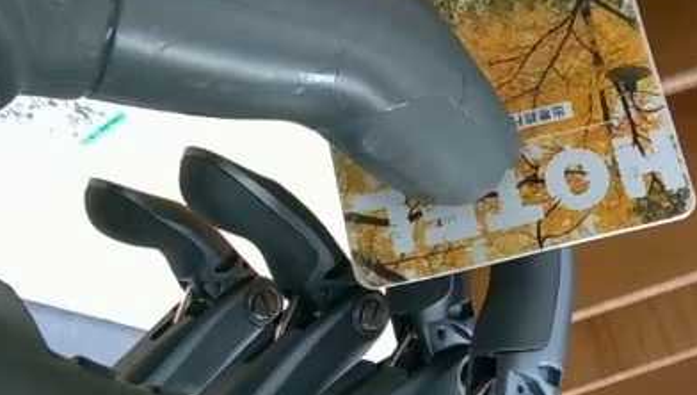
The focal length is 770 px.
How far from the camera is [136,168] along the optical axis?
0.843 feet

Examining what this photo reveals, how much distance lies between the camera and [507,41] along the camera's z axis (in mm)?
144

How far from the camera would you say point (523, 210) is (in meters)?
0.141

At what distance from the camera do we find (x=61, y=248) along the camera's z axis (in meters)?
0.306

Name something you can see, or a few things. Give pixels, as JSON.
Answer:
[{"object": "room key card", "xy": [544, 73]}]
